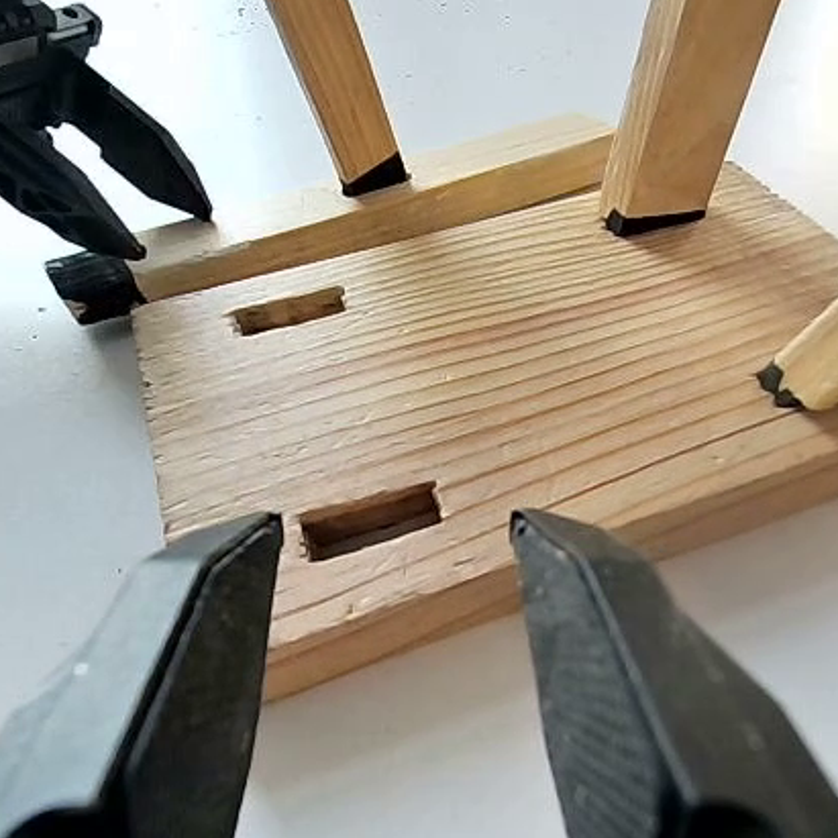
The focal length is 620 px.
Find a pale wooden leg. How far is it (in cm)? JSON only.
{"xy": [712, 11], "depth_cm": 16.8}
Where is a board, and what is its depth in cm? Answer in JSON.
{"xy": [396, 394], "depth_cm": 17.5}
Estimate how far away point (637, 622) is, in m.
0.065
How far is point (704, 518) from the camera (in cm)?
15.8
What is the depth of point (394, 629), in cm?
14.4
